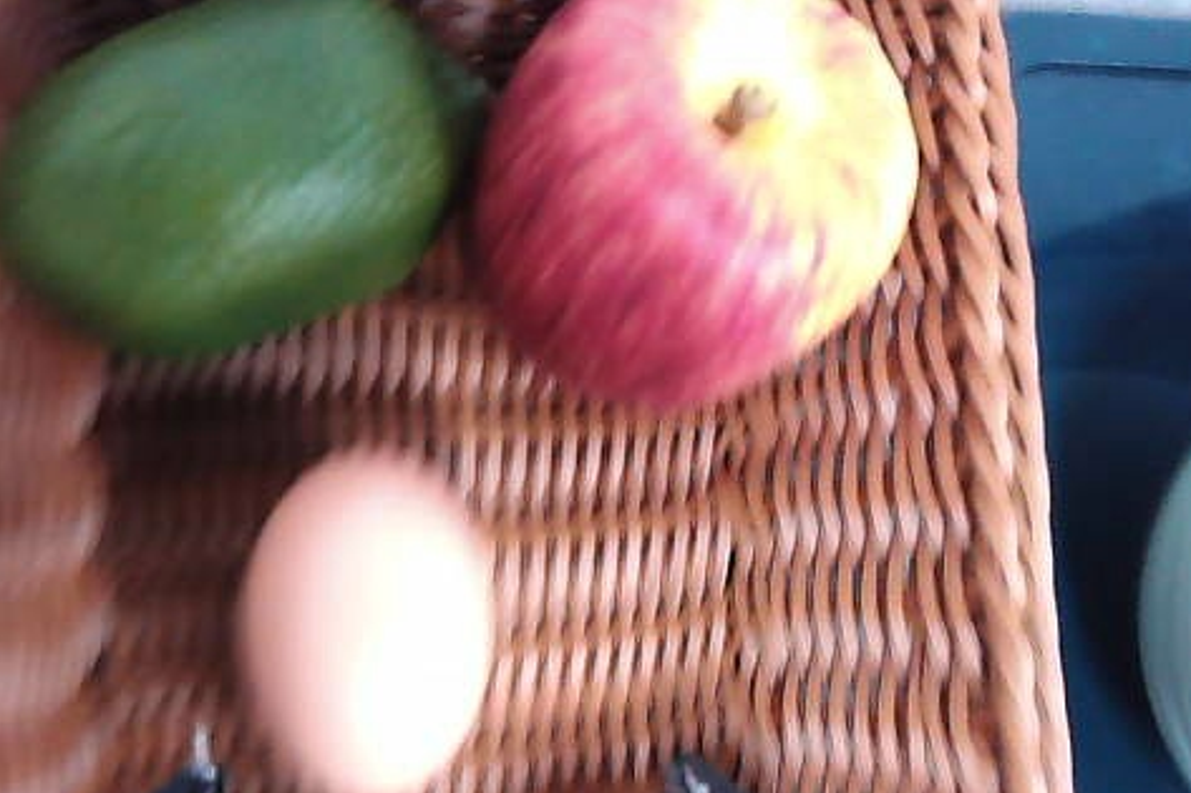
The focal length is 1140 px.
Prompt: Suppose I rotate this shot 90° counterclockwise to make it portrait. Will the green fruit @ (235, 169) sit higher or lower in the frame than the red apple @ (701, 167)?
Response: Lower

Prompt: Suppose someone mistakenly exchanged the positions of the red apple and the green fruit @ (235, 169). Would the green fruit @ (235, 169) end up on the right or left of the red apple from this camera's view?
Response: Right

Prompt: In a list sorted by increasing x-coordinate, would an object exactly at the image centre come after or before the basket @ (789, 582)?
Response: Before

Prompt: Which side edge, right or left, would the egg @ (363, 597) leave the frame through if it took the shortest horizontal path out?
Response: Left

